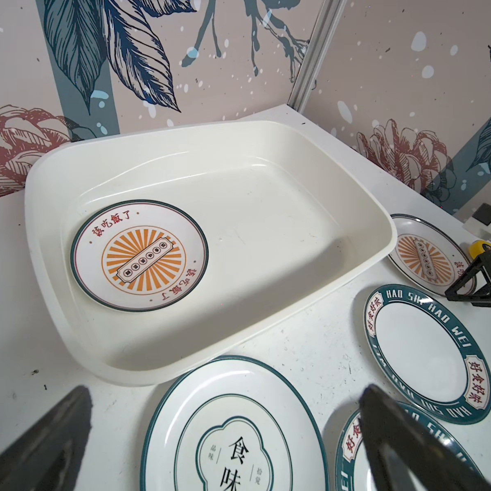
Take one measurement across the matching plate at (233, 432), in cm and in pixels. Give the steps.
True span ≈ 17.2 cm
Edges: (150, 423), (315, 423)
Span in pixels = 315 − 150 = 165 px
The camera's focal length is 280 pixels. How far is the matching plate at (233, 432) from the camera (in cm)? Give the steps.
Distance from the camera = focal length × true span ÷ span in pixels = 280 × 17.2 ÷ 165 = 29.2 cm
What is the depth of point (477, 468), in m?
0.307
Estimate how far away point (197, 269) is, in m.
0.380
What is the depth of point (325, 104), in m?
0.797
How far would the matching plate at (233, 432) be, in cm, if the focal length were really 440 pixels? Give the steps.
Distance from the camera = focal length × true span ÷ span in pixels = 440 × 17.2 ÷ 165 = 45.9 cm
